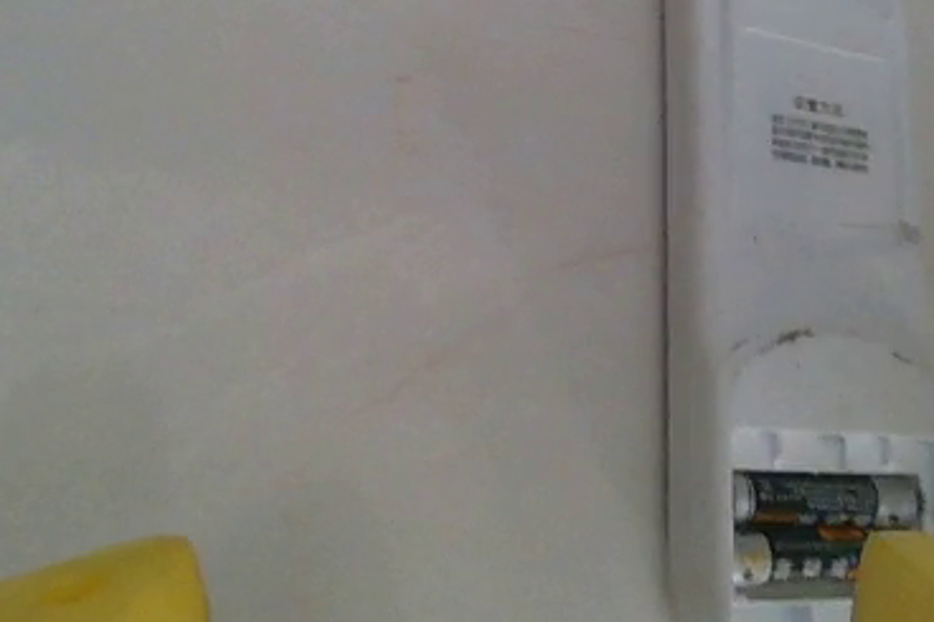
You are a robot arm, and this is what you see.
Direction to move the gripper sideways, toward the white elongated plastic remote control: right.
The displacement taking the black battery at pixel (770, 496) to the white elongated plastic remote control at pixel (803, 404), expressed in the camera's left/right, up/down and forward/back, is 0.3 inches right, 0.6 inches up and 0.1 inches forward.
